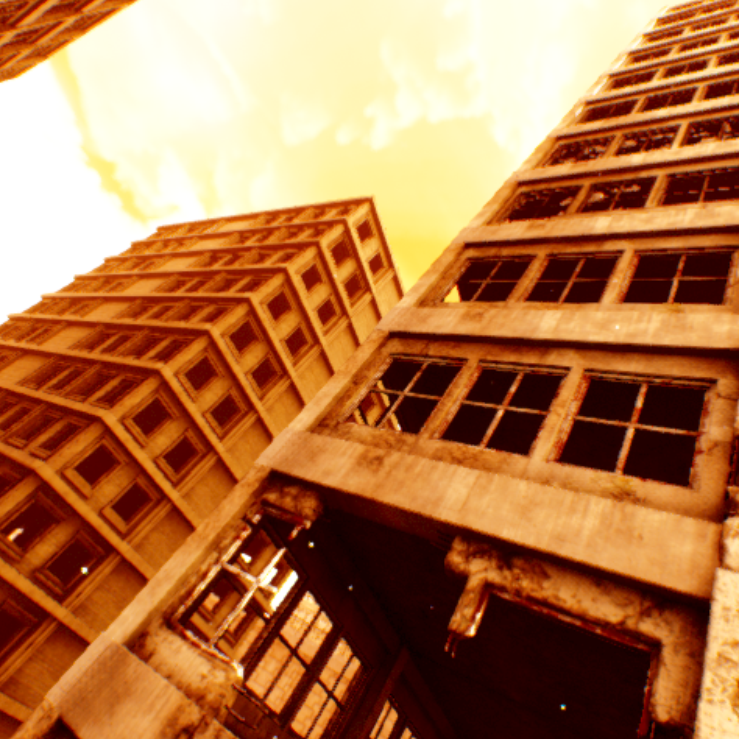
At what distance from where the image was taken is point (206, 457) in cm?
2455

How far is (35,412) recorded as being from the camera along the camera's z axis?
23.1 metres

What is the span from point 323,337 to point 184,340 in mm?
8441

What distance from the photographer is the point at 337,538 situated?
7.23m

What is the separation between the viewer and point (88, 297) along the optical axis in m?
36.1

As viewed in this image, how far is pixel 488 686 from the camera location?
807 centimetres

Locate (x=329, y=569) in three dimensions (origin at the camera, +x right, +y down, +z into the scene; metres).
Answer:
(-0.59, 2.98, 7.34)

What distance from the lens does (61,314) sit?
3560 centimetres

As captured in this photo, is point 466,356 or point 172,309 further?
point 172,309

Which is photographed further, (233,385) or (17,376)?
(17,376)

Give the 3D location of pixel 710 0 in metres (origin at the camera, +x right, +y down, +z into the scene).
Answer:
(15.49, -16.75, 22.79)

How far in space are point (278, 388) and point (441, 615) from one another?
21800mm

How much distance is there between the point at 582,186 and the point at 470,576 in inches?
358

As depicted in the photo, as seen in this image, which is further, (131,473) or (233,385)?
(233,385)

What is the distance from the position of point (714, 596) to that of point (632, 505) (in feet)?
3.07

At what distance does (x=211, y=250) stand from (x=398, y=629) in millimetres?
31738

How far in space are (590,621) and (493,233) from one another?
7521 millimetres

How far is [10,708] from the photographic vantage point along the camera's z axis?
18409 millimetres

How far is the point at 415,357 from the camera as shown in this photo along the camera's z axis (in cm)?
747

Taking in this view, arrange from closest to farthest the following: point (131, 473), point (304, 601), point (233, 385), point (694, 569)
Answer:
point (694, 569), point (131, 473), point (233, 385), point (304, 601)

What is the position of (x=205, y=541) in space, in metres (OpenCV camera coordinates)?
(-1.85, 1.94, 5.59)

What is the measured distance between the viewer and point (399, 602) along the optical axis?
7.71 m

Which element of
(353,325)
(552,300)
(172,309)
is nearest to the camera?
(552,300)
